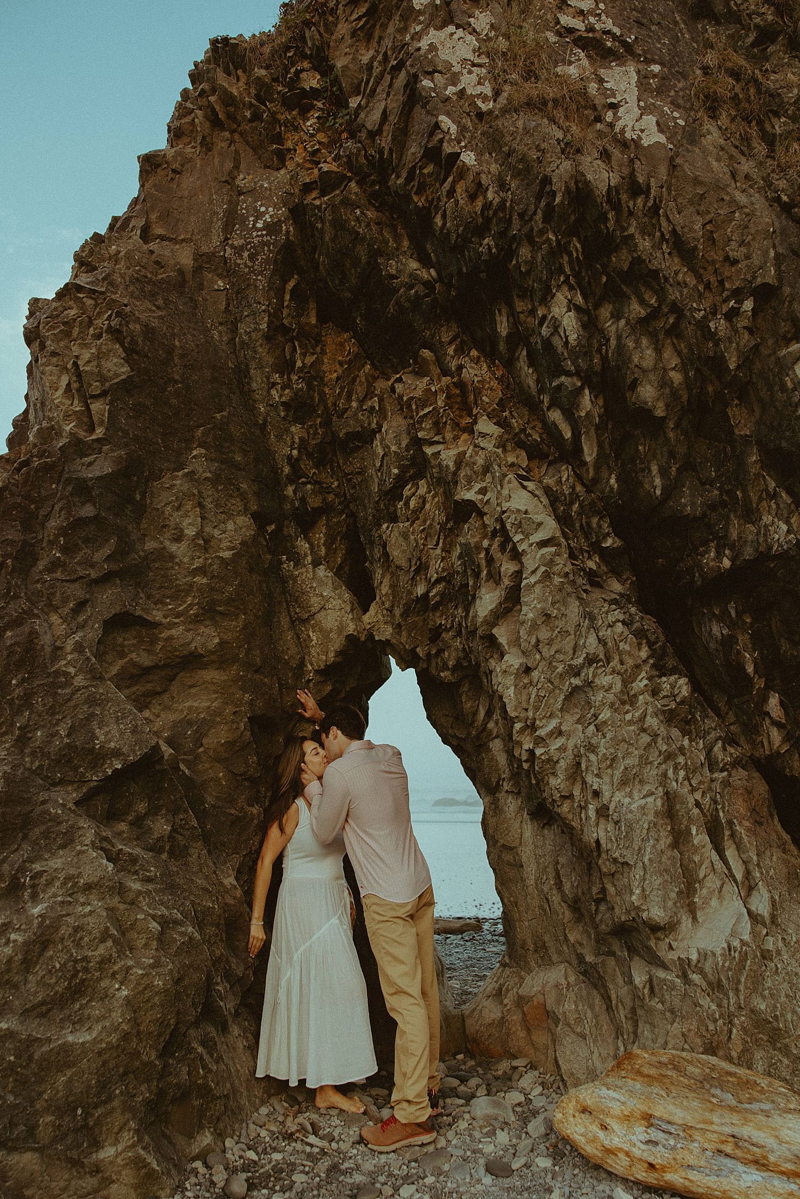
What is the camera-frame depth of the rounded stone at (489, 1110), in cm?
561.7
